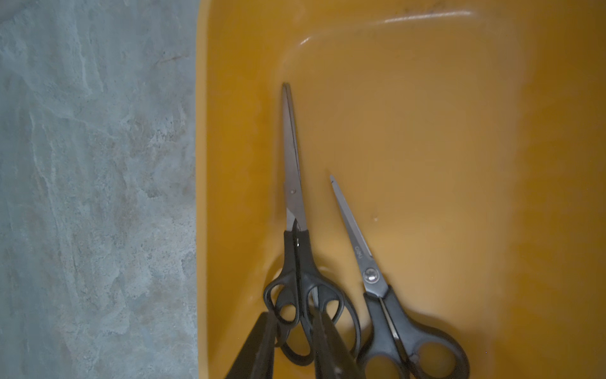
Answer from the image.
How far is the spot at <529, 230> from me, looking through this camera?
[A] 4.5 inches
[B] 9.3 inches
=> [A]
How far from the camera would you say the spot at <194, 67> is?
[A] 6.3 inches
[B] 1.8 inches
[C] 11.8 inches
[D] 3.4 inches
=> [A]
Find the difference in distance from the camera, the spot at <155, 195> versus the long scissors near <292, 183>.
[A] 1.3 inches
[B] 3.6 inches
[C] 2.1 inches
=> [A]
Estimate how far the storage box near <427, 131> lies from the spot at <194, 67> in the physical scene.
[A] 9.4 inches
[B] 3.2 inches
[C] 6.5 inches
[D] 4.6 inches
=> [C]
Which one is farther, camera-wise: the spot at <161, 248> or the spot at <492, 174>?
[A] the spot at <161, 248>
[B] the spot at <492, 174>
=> [A]
